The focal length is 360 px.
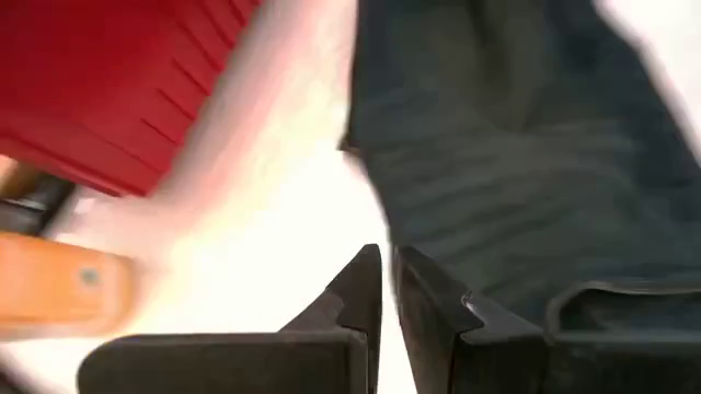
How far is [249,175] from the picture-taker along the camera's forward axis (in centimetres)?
36.6

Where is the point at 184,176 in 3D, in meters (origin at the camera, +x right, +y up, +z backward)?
(-0.181, 0.026, -0.377)

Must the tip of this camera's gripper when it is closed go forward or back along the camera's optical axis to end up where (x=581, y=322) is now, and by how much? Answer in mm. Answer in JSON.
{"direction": "forward", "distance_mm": 132}

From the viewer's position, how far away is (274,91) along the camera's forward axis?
39.7 centimetres

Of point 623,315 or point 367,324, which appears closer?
point 367,324

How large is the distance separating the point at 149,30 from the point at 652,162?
16.27 inches

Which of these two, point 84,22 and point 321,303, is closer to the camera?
point 321,303

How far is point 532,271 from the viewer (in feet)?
0.845

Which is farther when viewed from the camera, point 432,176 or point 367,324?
point 432,176

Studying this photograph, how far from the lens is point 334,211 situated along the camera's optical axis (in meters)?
0.338

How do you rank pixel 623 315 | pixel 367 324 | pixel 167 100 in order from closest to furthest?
pixel 367 324, pixel 623 315, pixel 167 100

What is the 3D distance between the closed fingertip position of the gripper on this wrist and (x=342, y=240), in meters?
0.220

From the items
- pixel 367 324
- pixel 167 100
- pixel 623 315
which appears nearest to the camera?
pixel 367 324

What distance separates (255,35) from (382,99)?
20.2 cm

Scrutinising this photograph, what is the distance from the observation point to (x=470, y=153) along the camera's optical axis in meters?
0.300

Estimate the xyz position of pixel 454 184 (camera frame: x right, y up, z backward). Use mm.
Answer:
(83, 14, -293)

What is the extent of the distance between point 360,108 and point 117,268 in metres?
0.274

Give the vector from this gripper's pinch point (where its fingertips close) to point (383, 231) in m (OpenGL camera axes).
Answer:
(0.017, -0.008, -0.207)

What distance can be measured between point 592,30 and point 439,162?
0.193m

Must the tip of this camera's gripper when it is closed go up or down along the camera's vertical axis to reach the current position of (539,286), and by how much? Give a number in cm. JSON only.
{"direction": "down", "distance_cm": 4.2}

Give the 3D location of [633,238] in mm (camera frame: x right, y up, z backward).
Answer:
(205, -27, -256)

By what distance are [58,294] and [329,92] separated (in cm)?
30.0

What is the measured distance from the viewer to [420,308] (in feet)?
0.249

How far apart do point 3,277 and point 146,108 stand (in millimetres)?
160

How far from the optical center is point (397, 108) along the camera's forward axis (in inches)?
13.09

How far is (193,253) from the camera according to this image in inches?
13.62

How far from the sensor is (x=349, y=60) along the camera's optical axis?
394mm
